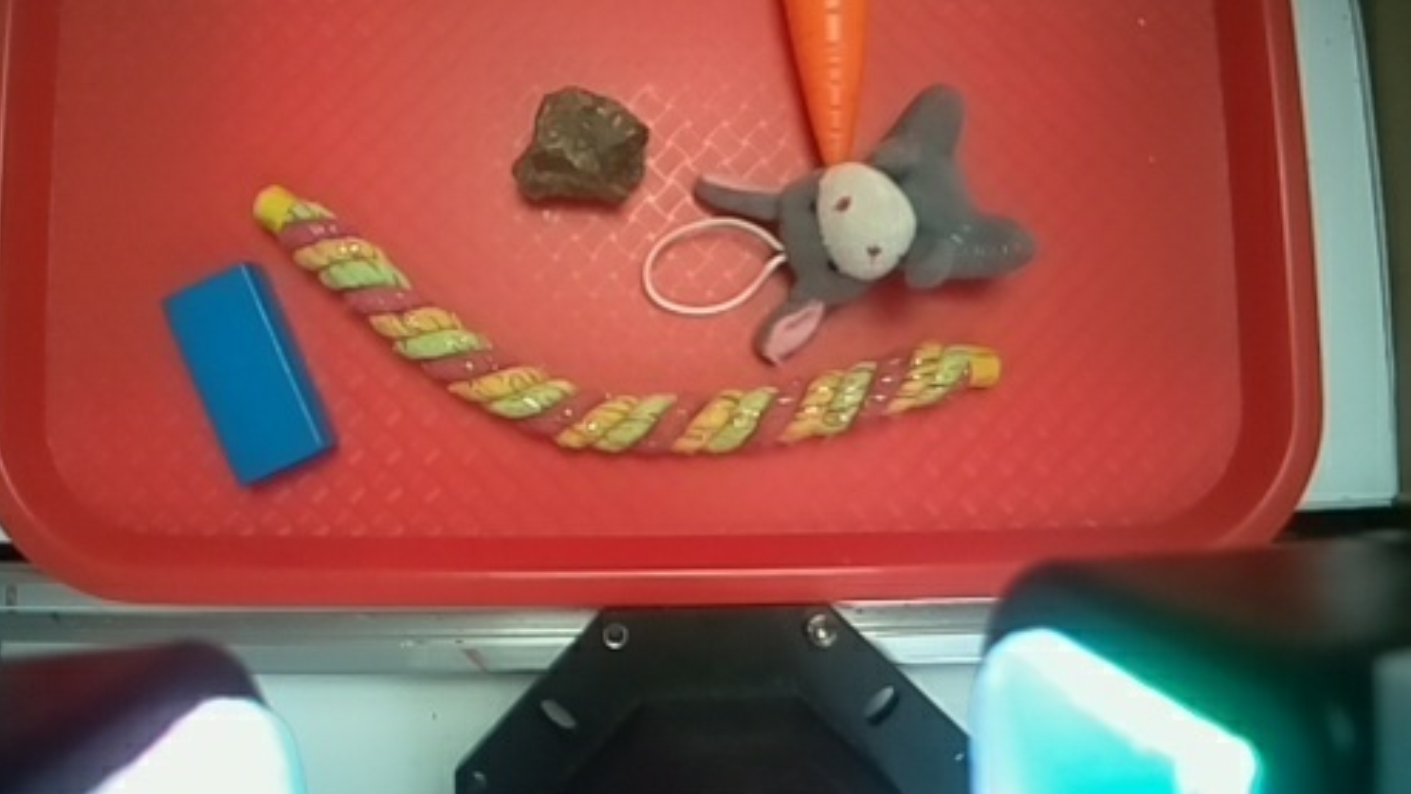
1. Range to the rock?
around 26 cm
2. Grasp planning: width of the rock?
around 4 cm
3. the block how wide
around 3 cm
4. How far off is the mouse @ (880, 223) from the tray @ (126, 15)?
around 24 cm
